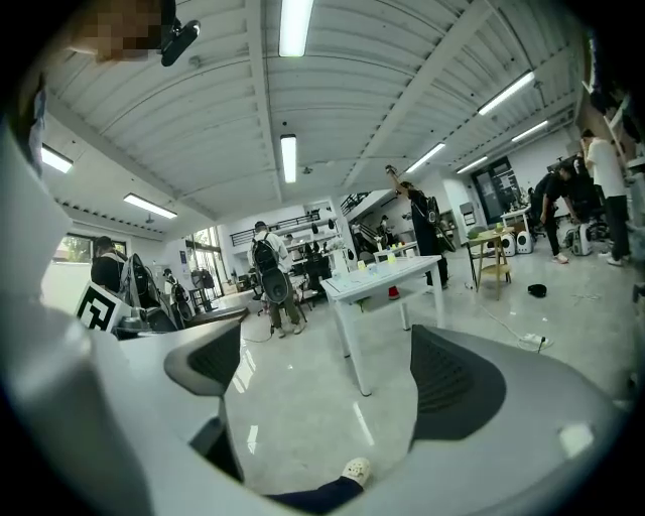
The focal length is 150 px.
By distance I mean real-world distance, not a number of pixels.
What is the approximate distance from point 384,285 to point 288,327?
2117 millimetres

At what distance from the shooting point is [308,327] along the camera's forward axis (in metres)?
2.22

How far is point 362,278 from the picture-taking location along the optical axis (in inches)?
39.50

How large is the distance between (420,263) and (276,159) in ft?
8.93

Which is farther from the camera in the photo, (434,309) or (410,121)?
(410,121)

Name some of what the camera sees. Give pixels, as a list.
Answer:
- pale shoe (355, 469)

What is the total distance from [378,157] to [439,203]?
3.03m

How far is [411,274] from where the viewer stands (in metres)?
0.86

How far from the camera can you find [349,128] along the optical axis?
2.15m

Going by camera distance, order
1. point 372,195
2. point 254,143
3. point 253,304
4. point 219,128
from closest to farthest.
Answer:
point 219,128, point 254,143, point 253,304, point 372,195

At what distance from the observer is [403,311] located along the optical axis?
1.41 m

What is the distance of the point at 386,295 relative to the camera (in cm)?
108.0

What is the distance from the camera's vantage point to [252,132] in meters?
1.69

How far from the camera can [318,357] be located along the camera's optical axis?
1.40 meters

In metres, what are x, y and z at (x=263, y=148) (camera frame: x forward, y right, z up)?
(2.094, -0.955, 1.658)

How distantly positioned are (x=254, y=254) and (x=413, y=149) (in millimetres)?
4310

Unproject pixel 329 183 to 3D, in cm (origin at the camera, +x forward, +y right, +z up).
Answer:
(419.7, 17.9, 195.8)

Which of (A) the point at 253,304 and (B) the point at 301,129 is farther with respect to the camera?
(A) the point at 253,304
